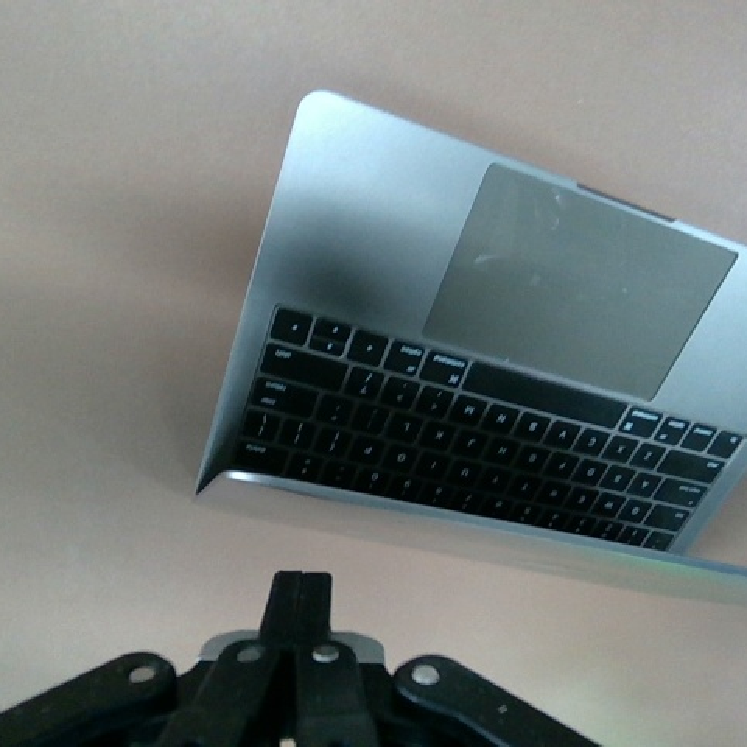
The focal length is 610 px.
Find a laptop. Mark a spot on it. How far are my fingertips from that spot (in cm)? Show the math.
Where the fingertips would meet: pixel (301, 608), depth ~ 16.4 cm
Laptop: pixel (481, 341), depth ~ 29.3 cm
Ahead = object depth - fingertip depth = 29.3 - 16.4 = 12.9 cm
Right of the fingertips ~ 7.9 cm
Down from the fingertips ~ -8.1 cm
Straight-line distance = sqrt(ahead**2 + right**2 + down**2) = sqrt(12.9**2 + 7.9**2 + (-8.1)**2) = 17.2 cm
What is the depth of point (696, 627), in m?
0.411
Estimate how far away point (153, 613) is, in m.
0.358
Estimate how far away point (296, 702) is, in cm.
9.7
